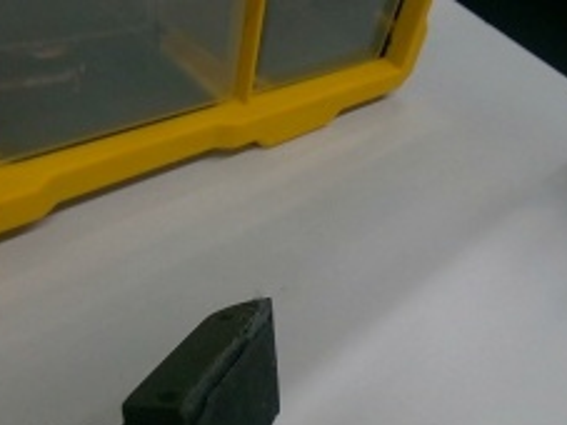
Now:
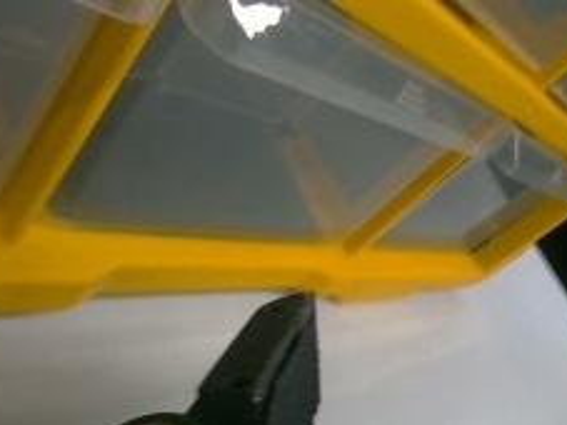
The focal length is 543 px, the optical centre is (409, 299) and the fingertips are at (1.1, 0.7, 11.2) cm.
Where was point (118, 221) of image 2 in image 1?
[37, 146]
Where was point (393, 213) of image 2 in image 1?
[250, 50]
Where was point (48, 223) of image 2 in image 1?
out of view
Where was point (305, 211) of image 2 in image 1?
[197, 85]
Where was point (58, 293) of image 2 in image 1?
[25, 207]
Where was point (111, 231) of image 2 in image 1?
[39, 155]
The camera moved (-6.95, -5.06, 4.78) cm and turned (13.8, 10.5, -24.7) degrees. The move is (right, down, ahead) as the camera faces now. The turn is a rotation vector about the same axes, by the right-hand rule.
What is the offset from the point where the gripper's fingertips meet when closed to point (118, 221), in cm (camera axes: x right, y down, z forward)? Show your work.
Match in image 1: (37, 146)
Lens distortion: small
Corrected for the turn = (37, 146) rotated by (-13.8, -10.5, 24.7) degrees = (-9, 96)
Parallax in x = -9 - 118 = -127 px
Pixels from centre = -9 - 409 = -418 px
Depth = (focal length * move right - pixels from centre * move ahead) / parallax = (543 * (-6.95) - (-418) * 4.78) / (-127) = (-3773.85 - (-1998.04)) / (-127) = -1775.81 / (-127) = 14.0 cm
Right of the camera = (x - centre x) * depth / focal length = (118 - 409) * 14.0 / 543 = -7.5 cm
Down from the camera = (y - centre y) * depth / focal length = (221 - 299) * 14.0 / 543 = -2.0 cm
Offset = (right, down, depth) - fingertips = (-7.5, -2.0, 14.0) - (1.1, 0.7, 11.2) = (-8.6, -2.7, 2.8) cm
Between the fingers? no
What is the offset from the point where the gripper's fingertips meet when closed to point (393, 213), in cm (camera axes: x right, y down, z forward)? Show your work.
Match in image 1: (250, 50)
Lens distortion: small
Corrected for the turn = (250, 50) rotated by (-13.8, -10.5, 24.7) degrees = (248, 122)
Parallax in x = 248 - 393 = -145 px
Pixels from centre = 248 - 409 = -161 px
Depth = (focal length * move right - pixels from centre * move ahead) / parallax = (543 * (-6.95) - (-161) * 4.78) / (-145) = (-3773.85 - (-769.58)) / (-145) = -3004.27 / (-145) = 20.7 cm
Right of the camera = (x - centre x) * depth / focal length = (393 - 409) * 20.7 / 543 = -0.6 cm
Down from the camera = (y - centre y) * depth / focal length = (213 - 299) * 20.7 / 543 = -3.3 cm
Offset = (right, down, depth) - fingertips = (-0.6, -3.3, 20.7) - (1.1, 0.7, 11.2) = (-1.7, -4.0, 9.5) cm
Between the fingers? no
